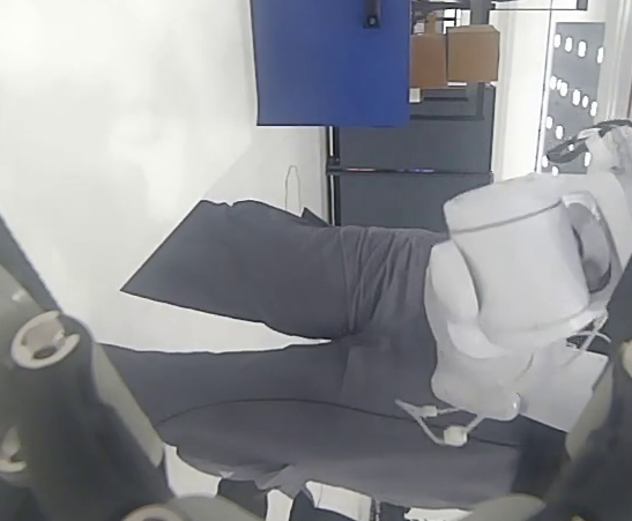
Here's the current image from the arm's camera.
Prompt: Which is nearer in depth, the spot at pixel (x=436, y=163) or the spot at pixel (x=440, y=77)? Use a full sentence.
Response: From the camera's viewpoint, the closer of the spot at pixel (x=436, y=163) and the spot at pixel (x=440, y=77) is the spot at pixel (x=440, y=77).

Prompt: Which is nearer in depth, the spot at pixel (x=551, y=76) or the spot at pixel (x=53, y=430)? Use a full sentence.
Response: From the camera's viewpoint, the closer of the spot at pixel (x=551, y=76) and the spot at pixel (x=53, y=430) is the spot at pixel (x=53, y=430).

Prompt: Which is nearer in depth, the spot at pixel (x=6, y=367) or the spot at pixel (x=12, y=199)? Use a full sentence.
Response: From the camera's viewpoint, the closer of the spot at pixel (x=6, y=367) and the spot at pixel (x=12, y=199) is the spot at pixel (x=6, y=367).

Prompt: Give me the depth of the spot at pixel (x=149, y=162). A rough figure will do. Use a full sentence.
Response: In this image, the depth of the spot at pixel (x=149, y=162) is roughly 41 cm.

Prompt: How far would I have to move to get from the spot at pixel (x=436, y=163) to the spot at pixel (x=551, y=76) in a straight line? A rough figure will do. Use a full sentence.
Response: The 3D distance between the spot at pixel (x=436, y=163) and the spot at pixel (x=551, y=76) comes to 369 cm.

